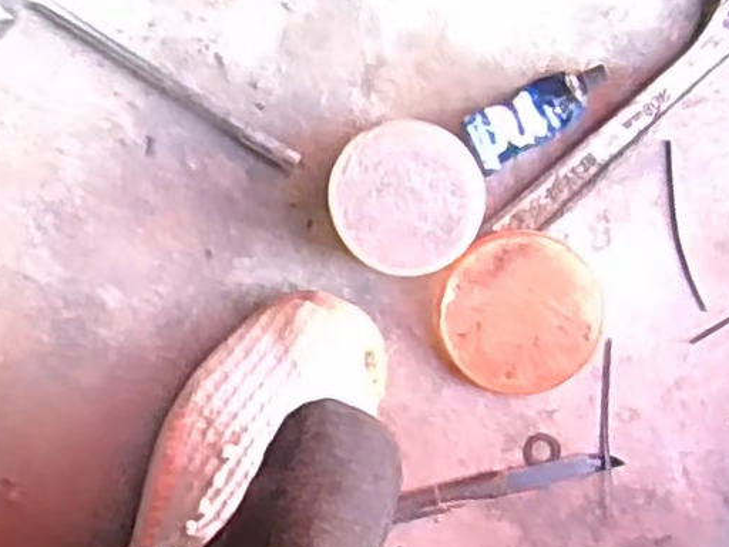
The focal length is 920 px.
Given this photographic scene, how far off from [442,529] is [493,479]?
4.6cm

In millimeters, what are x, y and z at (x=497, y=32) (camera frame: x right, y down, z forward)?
(80, -143, 552)

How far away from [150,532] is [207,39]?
28.5 cm

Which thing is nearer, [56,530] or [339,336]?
[339,336]

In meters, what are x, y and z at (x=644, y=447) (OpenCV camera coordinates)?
(0.180, 0.112, 0.572)

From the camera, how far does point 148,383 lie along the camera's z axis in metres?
0.586

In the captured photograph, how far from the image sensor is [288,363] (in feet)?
1.735

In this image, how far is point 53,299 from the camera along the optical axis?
0.583m

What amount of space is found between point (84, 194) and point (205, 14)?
0.417 ft

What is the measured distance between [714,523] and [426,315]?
23.3 centimetres

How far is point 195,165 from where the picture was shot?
22.47 inches

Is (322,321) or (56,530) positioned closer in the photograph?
(322,321)

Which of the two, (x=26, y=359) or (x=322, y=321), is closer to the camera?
(x=322, y=321)

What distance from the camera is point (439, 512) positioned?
0.566m

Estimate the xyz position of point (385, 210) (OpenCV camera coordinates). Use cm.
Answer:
(1.2, -3.4, 50.4)

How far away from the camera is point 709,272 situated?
559 millimetres

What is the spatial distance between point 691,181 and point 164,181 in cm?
31.8

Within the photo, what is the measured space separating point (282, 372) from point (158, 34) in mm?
211

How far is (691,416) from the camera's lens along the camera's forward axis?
22.43 inches

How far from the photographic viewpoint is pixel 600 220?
562mm

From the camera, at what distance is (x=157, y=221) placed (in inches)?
22.64
